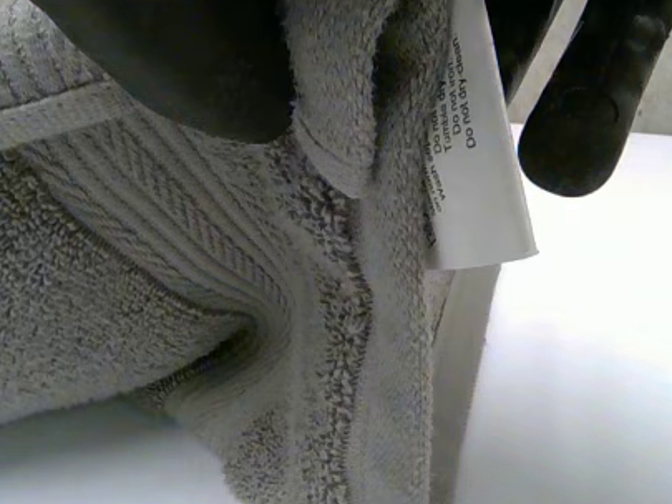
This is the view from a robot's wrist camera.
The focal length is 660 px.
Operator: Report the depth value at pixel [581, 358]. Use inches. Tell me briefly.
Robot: I'd say 10.8 inches.
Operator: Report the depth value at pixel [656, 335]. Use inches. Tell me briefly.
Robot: The depth is 11.3 inches.
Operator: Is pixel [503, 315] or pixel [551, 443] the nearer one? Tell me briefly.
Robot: Pixel [551, 443].
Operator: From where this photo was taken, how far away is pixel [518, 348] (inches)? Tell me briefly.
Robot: Its depth is about 11.1 inches.
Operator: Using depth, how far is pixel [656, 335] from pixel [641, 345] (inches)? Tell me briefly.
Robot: 0.5 inches
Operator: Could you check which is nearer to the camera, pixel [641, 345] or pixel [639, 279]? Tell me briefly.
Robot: Pixel [641, 345] is nearer.
